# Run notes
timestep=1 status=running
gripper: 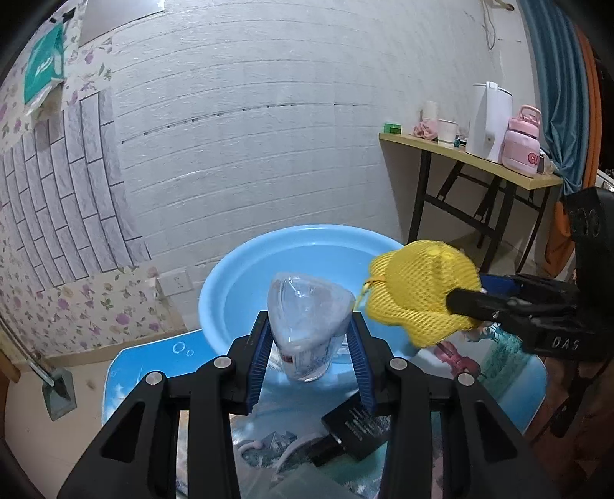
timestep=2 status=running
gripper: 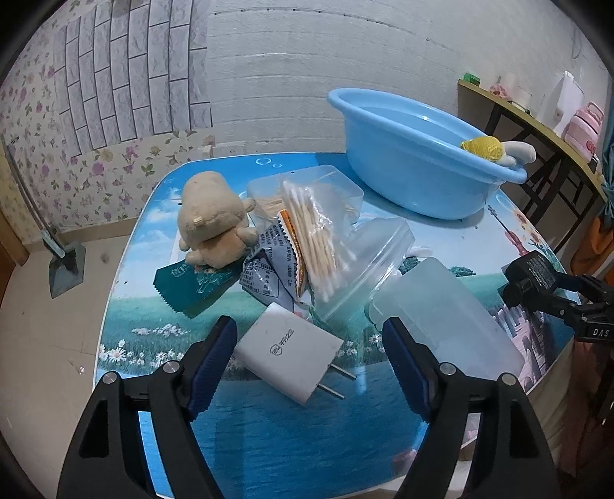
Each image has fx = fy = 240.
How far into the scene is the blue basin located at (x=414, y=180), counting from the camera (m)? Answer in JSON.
{"estimate_m": 0.192}
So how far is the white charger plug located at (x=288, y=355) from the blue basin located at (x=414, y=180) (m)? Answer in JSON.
{"estimate_m": 0.180}
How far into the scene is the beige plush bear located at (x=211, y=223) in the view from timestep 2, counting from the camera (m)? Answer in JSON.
{"estimate_m": 0.110}
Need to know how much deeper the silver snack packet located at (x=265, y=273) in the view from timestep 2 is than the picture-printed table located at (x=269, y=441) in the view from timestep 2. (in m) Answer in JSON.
{"estimate_m": 0.041}
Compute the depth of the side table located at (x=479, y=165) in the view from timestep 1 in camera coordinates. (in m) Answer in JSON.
{"estimate_m": 0.452}
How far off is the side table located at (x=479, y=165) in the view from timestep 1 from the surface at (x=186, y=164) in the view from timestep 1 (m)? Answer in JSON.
{"estimate_m": 0.805}
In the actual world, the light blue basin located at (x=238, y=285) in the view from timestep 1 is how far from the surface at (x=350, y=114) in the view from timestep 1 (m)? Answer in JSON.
{"estimate_m": 0.704}
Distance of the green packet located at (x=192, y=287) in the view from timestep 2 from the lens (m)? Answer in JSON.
{"estimate_m": 0.140}
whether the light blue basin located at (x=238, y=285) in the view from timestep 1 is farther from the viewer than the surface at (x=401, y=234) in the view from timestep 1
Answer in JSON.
{"estimate": false}
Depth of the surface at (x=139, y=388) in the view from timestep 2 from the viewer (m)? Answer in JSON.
{"estimate_m": 0.057}
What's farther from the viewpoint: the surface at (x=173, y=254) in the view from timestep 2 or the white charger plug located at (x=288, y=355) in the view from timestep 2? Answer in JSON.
{"estimate": "surface at (x=173, y=254) in the view from timestep 2"}
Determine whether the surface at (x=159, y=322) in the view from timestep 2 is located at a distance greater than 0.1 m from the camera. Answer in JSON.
{"estimate": true}
